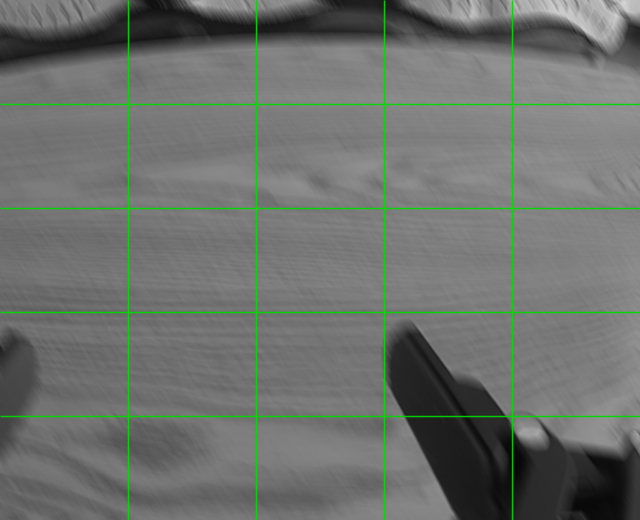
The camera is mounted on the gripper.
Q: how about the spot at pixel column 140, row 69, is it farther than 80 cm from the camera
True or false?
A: false
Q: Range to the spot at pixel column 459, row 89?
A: Relative to the camera, the spot at pixel column 459, row 89 sits at a depth of 38.4 cm.
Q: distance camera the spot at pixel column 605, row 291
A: The scene depth at the spot at pixel column 605, row 291 is 25.7 cm.
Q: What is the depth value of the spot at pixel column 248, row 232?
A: In this image, the depth of the spot at pixel column 248, row 232 is roughly 27.2 cm.
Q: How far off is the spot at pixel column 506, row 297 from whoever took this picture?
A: The spot at pixel column 506, row 297 lies at roughly 25.2 cm from the camera.
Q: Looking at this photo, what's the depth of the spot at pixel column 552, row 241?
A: From the lens, the spot at pixel column 552, row 241 is about 28.0 cm away.
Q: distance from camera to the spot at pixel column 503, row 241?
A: The camera's distance to the spot at pixel column 503, row 241 comes out to 27.8 cm.
